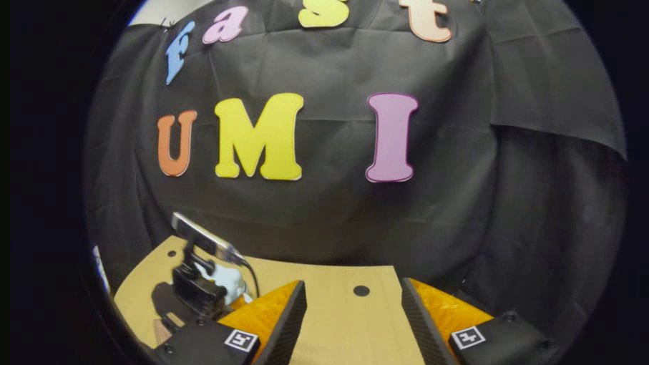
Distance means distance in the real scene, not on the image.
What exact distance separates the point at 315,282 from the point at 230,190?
484 millimetres

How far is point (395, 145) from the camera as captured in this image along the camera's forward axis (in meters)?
0.70

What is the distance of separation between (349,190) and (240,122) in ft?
1.51

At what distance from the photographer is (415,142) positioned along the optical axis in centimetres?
70.3

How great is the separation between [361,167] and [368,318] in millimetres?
525

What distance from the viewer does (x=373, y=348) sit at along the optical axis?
1.467 ft

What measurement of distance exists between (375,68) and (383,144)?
29.5 centimetres

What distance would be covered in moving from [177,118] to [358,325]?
107.1cm

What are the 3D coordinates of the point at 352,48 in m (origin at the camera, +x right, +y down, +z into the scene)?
(0.079, -0.516, 0.671)

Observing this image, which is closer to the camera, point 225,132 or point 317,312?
point 317,312

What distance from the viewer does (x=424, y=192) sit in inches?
30.08

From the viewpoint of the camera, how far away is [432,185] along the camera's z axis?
2.500 ft

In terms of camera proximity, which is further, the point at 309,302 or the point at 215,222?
the point at 215,222

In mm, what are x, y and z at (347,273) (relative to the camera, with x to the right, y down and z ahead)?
(79, 376, 795)

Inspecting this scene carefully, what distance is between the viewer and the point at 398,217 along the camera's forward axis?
2.565ft

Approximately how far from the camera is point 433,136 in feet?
2.35

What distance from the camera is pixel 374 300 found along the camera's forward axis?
64.1 cm

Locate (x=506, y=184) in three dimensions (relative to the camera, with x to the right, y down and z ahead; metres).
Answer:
(0.705, -0.007, 0.715)

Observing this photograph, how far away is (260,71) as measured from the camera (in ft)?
2.35

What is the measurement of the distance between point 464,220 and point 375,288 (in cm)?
44.9
